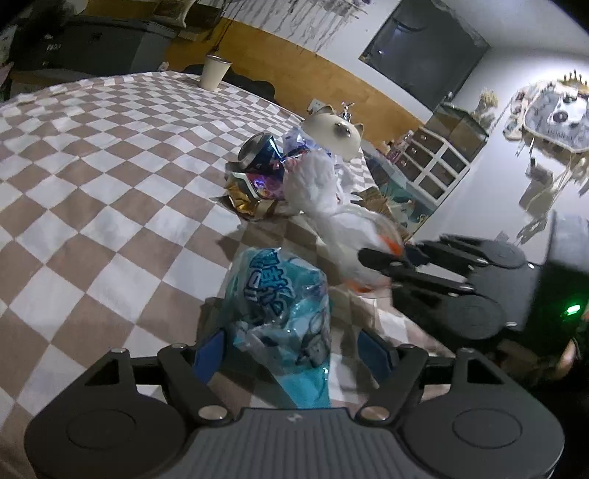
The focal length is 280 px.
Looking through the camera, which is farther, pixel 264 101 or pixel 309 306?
pixel 264 101

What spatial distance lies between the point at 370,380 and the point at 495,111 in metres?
1.584

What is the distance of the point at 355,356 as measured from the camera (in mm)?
211

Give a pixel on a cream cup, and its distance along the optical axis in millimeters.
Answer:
[213, 72], 628 millimeters

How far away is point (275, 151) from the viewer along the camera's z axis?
1.040 ft

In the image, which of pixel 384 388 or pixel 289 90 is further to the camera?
pixel 289 90

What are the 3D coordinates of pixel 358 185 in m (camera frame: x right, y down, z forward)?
(0.145, -0.189, 0.601)

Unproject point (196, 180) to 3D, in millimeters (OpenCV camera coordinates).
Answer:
(-110, -98, 283)

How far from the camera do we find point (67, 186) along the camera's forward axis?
0.565 ft

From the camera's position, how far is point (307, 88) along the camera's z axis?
142.8 cm

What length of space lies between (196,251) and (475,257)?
0.224 meters

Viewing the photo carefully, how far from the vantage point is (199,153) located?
33.6cm

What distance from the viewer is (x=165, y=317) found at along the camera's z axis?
15.4cm

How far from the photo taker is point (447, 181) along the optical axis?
3.899 ft

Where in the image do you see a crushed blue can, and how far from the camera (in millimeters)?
(259,153), 311 millimeters

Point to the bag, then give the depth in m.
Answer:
(342,228), 0.224 m

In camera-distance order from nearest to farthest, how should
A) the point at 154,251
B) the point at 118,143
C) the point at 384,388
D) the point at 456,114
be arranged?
the point at 384,388, the point at 154,251, the point at 118,143, the point at 456,114

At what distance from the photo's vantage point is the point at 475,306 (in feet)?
0.498

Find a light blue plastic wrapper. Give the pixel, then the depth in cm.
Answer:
[283,313], 14.5 cm

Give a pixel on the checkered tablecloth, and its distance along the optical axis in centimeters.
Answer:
(92, 165), 20.6 centimeters

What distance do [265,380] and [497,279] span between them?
0.178 metres

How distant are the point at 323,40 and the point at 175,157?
1.583 meters
